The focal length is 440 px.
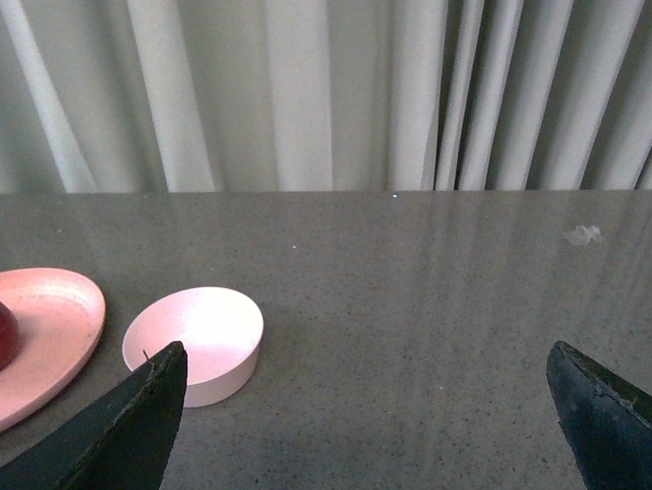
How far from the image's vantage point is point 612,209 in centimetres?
66.9

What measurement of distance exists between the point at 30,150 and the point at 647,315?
90.7 cm

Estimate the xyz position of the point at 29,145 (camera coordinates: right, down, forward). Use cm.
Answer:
(-48.8, -16.4, 72.1)

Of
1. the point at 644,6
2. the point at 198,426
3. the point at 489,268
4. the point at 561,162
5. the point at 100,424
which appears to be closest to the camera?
the point at 100,424

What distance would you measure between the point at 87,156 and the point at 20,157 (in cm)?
13.6

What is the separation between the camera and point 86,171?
28.43 inches

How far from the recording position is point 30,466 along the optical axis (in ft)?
0.207

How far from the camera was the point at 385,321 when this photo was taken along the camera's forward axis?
0.455m

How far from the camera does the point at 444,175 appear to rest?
2.289ft

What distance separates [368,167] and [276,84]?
7.56 inches

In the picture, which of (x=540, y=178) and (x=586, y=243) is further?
(x=540, y=178)

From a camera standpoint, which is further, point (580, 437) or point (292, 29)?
point (292, 29)

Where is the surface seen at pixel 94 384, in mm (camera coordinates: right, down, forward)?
(-206, 124, 386)

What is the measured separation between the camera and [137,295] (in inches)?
19.56

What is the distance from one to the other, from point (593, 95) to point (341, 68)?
0.360 meters

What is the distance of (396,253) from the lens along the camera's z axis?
0.566 metres

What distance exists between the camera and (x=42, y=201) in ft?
2.325

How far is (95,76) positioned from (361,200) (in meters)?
0.433

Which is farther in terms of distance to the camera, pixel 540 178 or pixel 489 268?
pixel 540 178

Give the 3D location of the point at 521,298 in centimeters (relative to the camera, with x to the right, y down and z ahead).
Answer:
(22.0, 6.0, 48.5)

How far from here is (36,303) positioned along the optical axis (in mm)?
478

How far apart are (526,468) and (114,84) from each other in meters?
0.707

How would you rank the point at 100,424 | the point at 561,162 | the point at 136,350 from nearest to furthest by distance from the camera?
1. the point at 100,424
2. the point at 136,350
3. the point at 561,162
